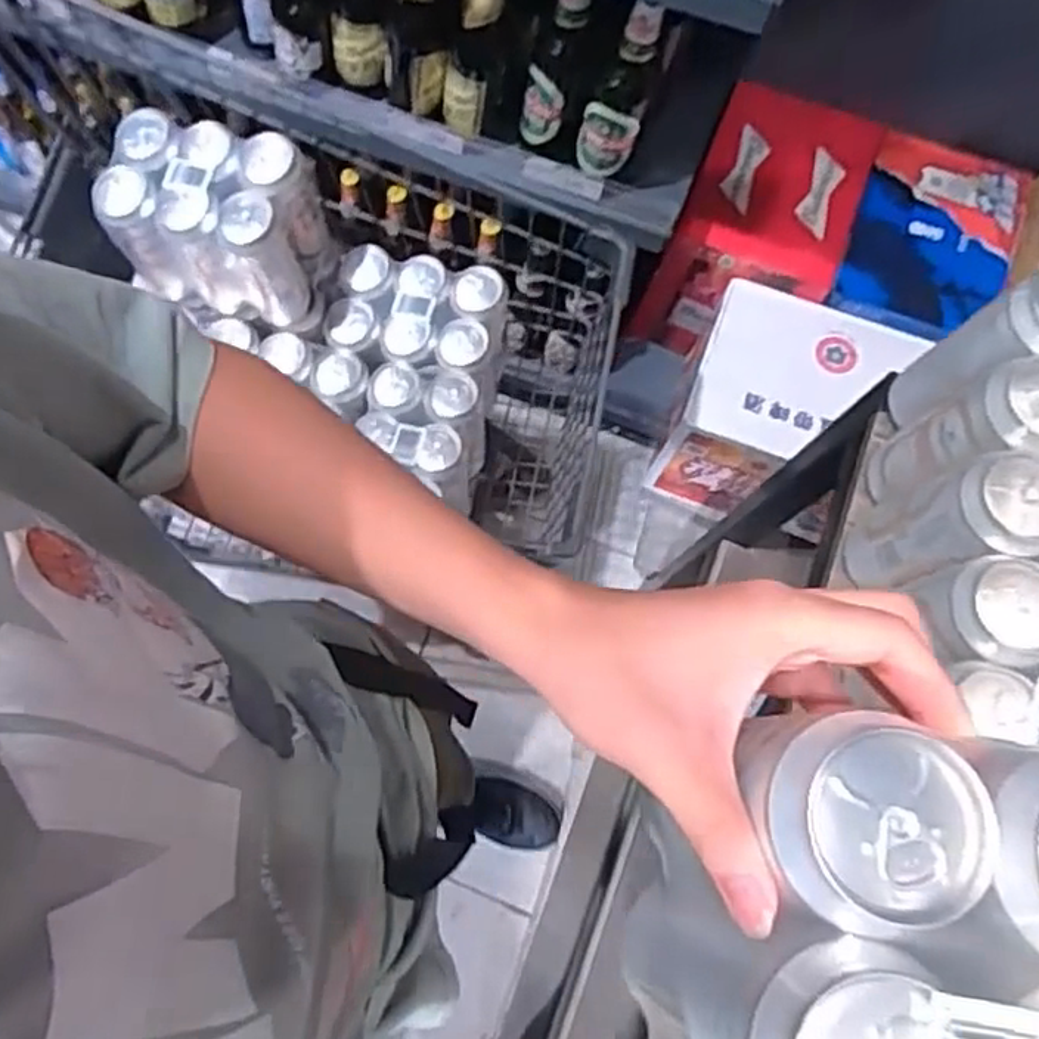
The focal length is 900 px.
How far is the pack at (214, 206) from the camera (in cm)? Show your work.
Endpoints: (91, 193), (338, 253)
True size ≈ 26.9 cm
Apparent size = √((338 − 91)² + (253 − 193)²) = 254 px
Distance from the camera = focal length × true size ÷ apparent size = 900 × 26.9 ÷ 254 = 95.3 cm
